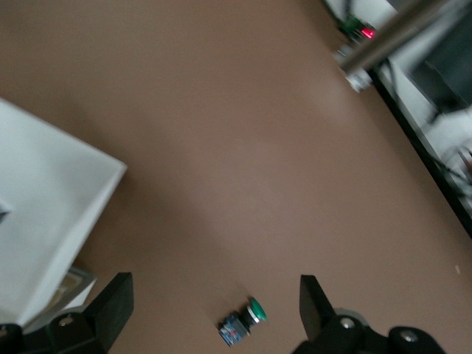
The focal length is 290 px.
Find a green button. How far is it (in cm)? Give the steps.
Location: (243, 321)
Endpoints: (222, 337), (261, 306)
Apparent size = √((261 − 222)² + (337 − 306)²) = 50 px
True size ≈ 8.1 cm
Depth = focal length × true size ÷ apparent size = 290 × 8.1 ÷ 50 = 47.0 cm
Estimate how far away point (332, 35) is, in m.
0.521
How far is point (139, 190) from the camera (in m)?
0.481
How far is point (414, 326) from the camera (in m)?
0.532
